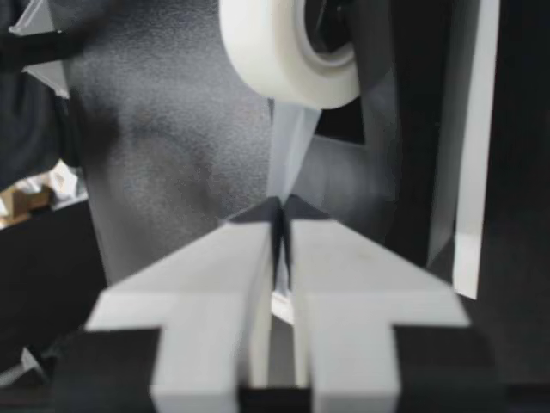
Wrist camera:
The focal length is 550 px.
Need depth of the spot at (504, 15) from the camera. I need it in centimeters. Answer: 14.8 centimeters or so.
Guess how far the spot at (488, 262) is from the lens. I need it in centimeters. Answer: 18.1 centimeters or so.
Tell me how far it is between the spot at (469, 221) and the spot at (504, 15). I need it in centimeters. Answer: ~6.6 centimeters
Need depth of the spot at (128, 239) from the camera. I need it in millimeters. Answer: About 404 millimeters from the camera.
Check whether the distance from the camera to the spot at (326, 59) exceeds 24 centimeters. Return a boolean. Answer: false
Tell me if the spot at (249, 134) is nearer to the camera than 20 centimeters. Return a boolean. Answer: false
